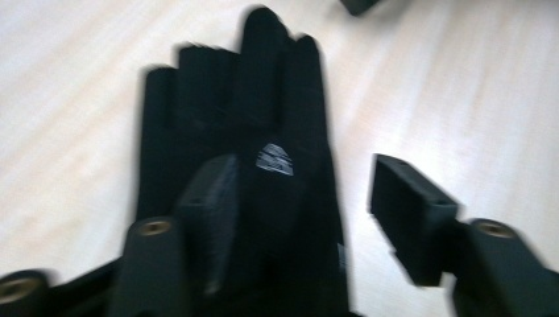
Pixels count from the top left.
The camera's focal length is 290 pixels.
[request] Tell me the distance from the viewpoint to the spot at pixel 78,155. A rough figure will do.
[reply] The camera is 0.16 m from the spot at pixel 78,155.
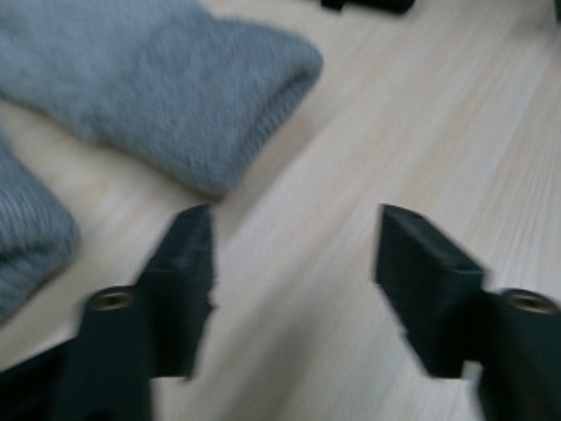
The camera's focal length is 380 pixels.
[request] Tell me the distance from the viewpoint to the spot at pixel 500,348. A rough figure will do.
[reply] The camera is 0.06 m from the spot at pixel 500,348.
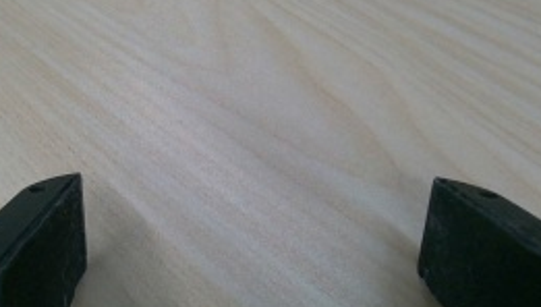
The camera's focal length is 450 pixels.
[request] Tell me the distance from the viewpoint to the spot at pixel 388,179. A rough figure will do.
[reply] The camera is 0.12 m from the spot at pixel 388,179.
